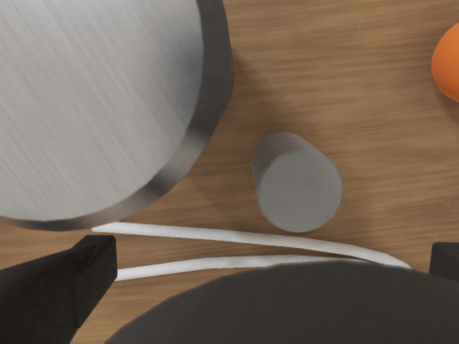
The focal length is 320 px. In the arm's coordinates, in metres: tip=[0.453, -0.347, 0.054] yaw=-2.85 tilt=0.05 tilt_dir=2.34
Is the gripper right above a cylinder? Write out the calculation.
Cylinder: pixel (295, 183)
Where the gripper would land: (256, 185)
Gap right in the image ≈ 0.012 m
Gap up in the image ≈ 0.018 m
Image right, in the arm's axes = (cos(yaw), sin(yaw)) = (cos(-2.85), sin(-2.85)) = (-0.958, -0.287)
Image up, in the arm's axes = (-sin(yaw), cos(yaw)) = (0.287, -0.958)
Move = gap right × image right + gap up × image up = 0.012 × (-0.958, -0.287) + 0.018 × (0.287, -0.958) = (-0.006, -0.021) m
Goal = tip + move = (0.453, -0.347) + (-0.006, -0.021) = (0.447, -0.368) m
Length of the move = √((-0.006)² + (-0.021)²) = 0.022 m
Lined up (within 0.02 m)? 0.022 ≥ 0.02, so no
